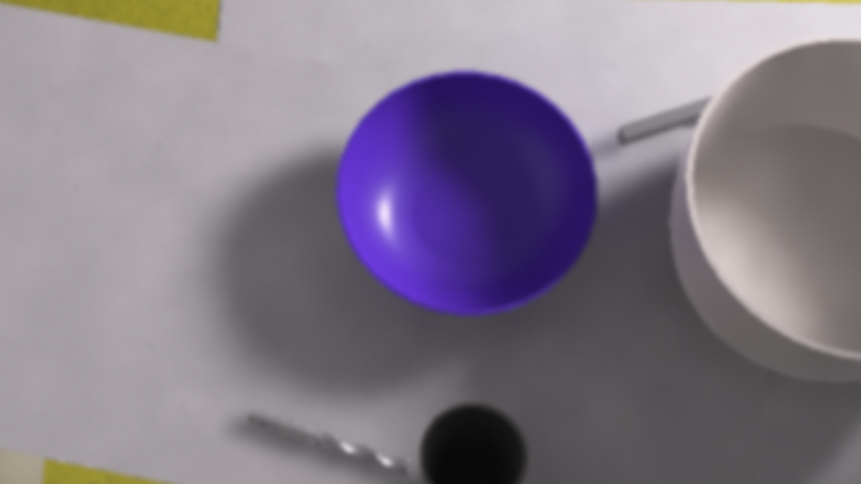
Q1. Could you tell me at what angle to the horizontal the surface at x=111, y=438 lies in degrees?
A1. 0

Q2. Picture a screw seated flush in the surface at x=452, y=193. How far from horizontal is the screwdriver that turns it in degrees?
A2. 90

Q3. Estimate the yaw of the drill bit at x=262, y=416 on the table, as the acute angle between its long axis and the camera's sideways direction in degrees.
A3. 18

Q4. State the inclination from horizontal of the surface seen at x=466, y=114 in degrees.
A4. 47

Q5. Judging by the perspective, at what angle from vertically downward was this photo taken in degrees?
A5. 20

